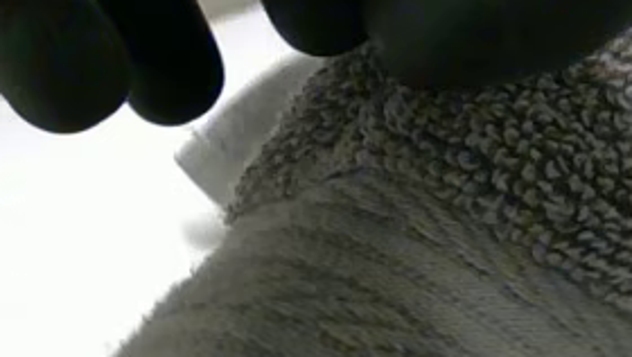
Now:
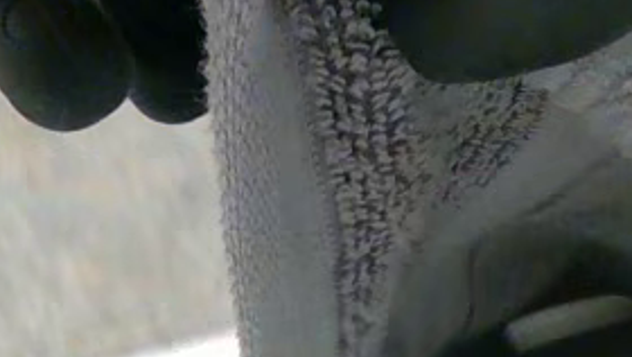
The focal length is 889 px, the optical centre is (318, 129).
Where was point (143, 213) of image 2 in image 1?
out of view
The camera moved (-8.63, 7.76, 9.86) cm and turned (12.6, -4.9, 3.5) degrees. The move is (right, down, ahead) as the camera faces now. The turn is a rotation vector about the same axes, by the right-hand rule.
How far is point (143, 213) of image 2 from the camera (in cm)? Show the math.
In image 1: out of view, so can't triangulate
Depth ≈ 61.9 cm
